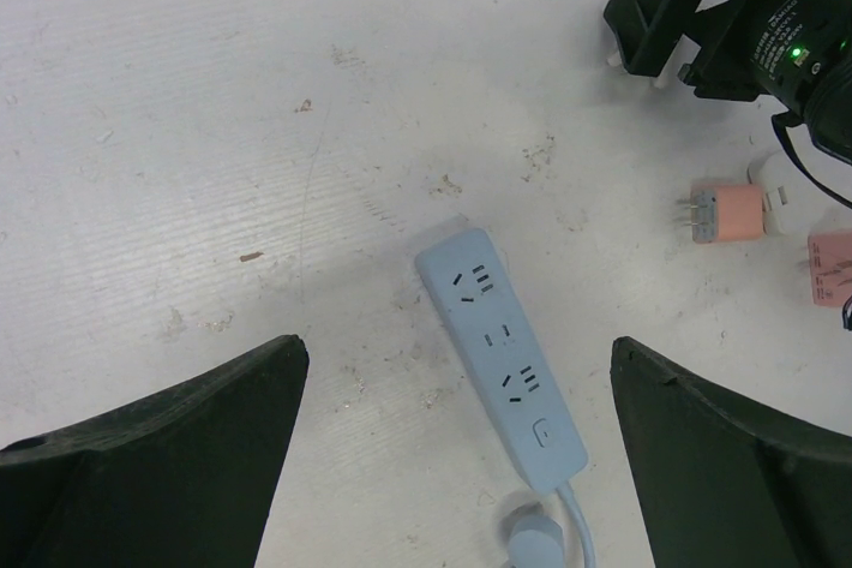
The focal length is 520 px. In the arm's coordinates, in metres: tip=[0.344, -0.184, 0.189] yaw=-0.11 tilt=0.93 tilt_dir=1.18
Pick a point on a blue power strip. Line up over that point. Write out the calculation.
Blue power strip: pixel (502, 352)
Going straight down, the gripper lands at: (367, 312)
Gap right in the picture ≈ 0.078 m
Gap up in the picture ≈ -0.025 m
Picture right, in the arm's axes = (cos(yaw), sin(yaw)) = (cos(-0.11), sin(-0.11)) = (0.994, -0.110)
Picture up, in the arm's axes = (-sin(yaw), cos(yaw)) = (0.110, 0.994)
Move = gap right × picture right + gap up × picture up = 0.078 × (0.994, -0.110) + (-0.025) × (0.110, 0.994) = (0.075, -0.033) m
Target = tip + move = (0.344, -0.184) + (0.075, -0.033) = (0.419, -0.217) m
Distance to move = √(0.075² + (-0.033)²) = 0.082 m
Lined up to begin with (within 0.02 m)? 0.082 ≥ 0.02, so no
